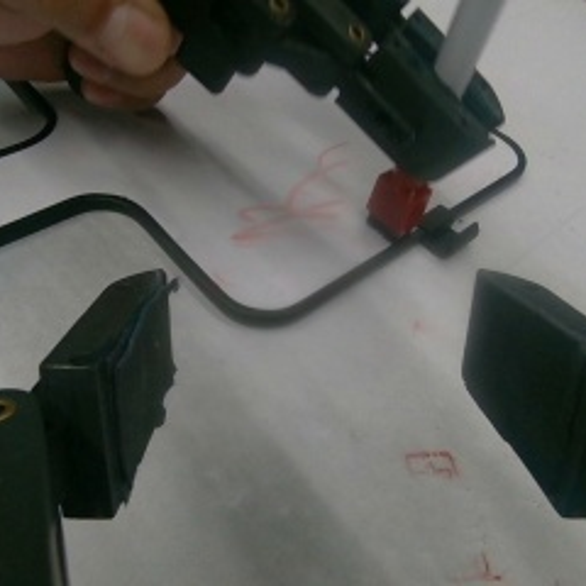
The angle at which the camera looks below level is 51°.
